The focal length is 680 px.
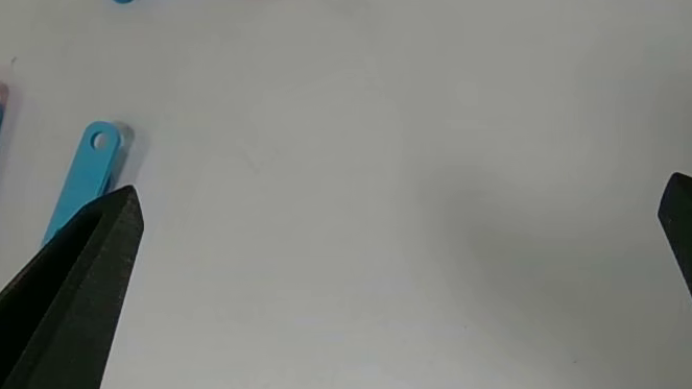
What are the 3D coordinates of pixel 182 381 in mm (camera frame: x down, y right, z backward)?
(87, -76, -310)

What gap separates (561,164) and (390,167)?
0.241 ft

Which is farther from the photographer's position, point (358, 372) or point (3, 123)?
point (3, 123)

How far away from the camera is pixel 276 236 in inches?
12.37

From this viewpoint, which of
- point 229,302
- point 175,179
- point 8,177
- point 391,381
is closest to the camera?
point 391,381

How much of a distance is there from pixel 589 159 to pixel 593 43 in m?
0.052

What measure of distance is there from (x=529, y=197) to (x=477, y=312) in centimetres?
5.4

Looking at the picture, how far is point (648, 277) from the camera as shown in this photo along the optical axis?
0.272m

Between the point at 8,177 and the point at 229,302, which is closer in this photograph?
the point at 229,302

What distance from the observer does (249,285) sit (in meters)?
0.312

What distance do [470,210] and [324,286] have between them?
0.073m

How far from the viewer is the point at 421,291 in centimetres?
29.2

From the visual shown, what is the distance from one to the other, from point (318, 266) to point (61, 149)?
6.03 inches

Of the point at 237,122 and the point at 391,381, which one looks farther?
the point at 237,122

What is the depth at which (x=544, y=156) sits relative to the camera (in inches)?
11.52

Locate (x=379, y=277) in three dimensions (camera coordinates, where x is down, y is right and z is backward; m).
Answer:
(0.037, 0.015, -0.298)

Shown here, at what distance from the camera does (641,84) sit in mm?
290

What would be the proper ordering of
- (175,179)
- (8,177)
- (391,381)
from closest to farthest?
(391,381) < (175,179) < (8,177)

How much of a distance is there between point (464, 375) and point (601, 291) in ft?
0.216

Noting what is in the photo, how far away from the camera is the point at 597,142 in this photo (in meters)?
0.289

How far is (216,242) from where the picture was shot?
1.051 ft

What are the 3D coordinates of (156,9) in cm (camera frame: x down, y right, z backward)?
(-9.5, -9.8, -35.6)

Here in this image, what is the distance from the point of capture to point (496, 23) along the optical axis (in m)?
0.311
